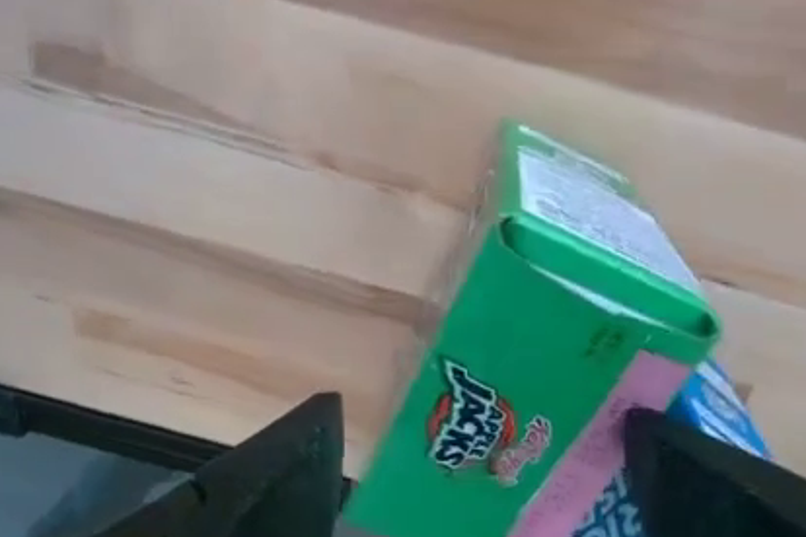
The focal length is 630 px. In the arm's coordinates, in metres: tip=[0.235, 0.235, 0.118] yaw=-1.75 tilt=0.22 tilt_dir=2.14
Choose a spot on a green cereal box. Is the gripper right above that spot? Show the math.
Green cereal box: pixel (579, 327)
Going straight down, the gripper lands at: (492, 420)
Gap right in the picture ≈ 0.014 m
Gap up in the picture ≈ 0.020 m
Picture right, in the arm's axes = (cos(yaw), sin(yaw)) = (cos(-1.75), sin(-1.75)) = (-0.178, -0.984)
Picture up, in the arm's axes = (-sin(yaw), cos(yaw)) = (0.984, -0.178)
Move = gap right * picture right + gap up * picture up = 0.014 * (-0.178, -0.984) + 0.020 * (0.984, -0.178) = (0.017, -0.017) m
New position = tip + move = (0.235, 0.235) + (0.017, -0.017) = (0.252, 0.218) m
Length of the move = sqrt(0.017^2 + (-0.017)^2) = 0.024 m
Lined up (within 0.02 m)? 0.024 >= 0.02, so no
